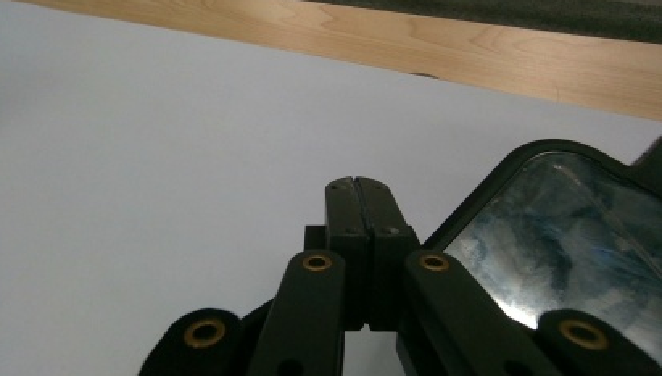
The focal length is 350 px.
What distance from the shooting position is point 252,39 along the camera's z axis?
0.994ft

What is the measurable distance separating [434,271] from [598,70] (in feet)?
0.810

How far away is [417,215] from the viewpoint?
0.185m

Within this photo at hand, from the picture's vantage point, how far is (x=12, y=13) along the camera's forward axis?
34.4 cm

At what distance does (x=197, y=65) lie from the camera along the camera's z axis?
0.872 ft

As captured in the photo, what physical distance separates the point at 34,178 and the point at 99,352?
0.458ft

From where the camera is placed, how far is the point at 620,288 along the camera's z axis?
0.150m

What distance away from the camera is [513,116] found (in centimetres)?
20.4

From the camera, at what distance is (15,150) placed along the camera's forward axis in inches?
9.95

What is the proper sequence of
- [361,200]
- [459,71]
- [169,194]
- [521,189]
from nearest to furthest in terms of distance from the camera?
[361,200] → [521,189] → [169,194] → [459,71]

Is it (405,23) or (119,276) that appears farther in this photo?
(405,23)

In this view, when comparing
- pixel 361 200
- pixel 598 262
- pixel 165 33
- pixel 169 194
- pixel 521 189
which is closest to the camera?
pixel 361 200

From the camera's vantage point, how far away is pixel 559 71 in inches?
9.36

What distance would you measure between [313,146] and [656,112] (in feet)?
0.689

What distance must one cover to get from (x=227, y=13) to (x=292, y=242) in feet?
0.812

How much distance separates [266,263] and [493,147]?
14.0 cm

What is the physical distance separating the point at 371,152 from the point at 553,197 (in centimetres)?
9.7

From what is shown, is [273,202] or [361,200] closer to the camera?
[361,200]

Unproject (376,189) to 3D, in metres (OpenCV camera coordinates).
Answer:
(0.014, 0.000, 0.108)

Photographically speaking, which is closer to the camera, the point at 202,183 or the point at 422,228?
the point at 422,228

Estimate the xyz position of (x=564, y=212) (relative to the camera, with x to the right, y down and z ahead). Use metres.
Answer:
(0.115, 0.012, 0.172)

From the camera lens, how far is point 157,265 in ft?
0.634

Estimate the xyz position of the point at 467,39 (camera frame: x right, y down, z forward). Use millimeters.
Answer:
(103, -111, 263)
